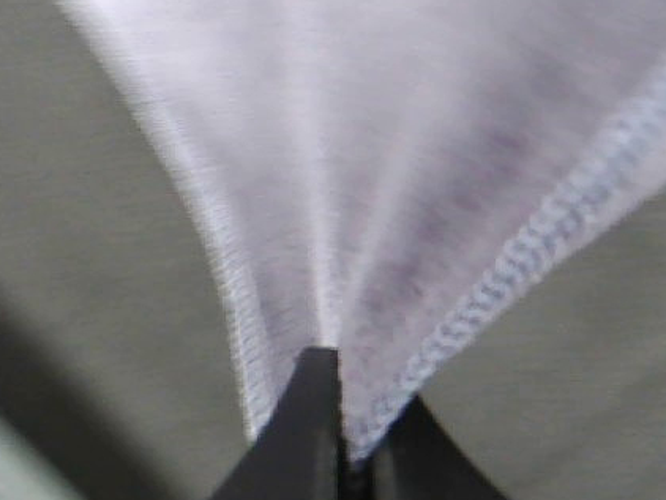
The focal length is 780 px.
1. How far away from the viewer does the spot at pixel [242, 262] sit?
280 mm
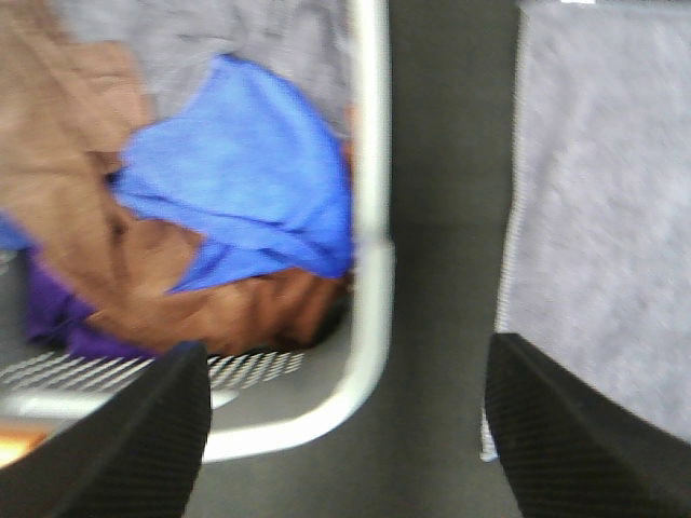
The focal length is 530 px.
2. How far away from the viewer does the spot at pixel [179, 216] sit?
354 mm
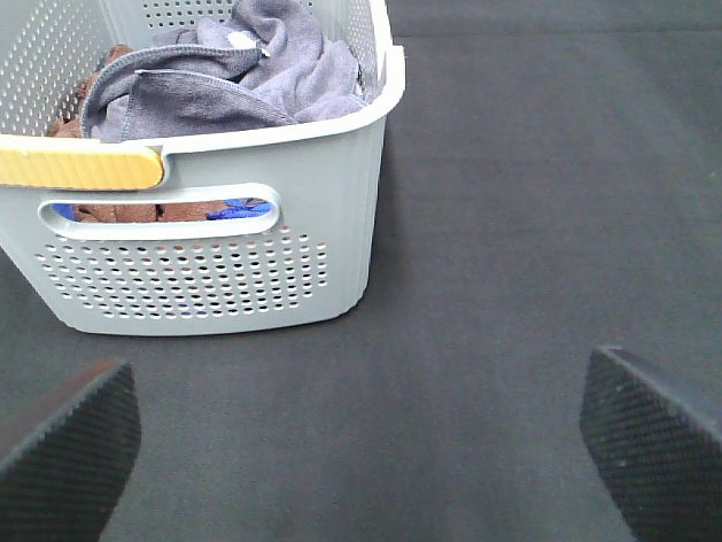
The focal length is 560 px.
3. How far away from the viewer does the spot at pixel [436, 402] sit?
389 mm
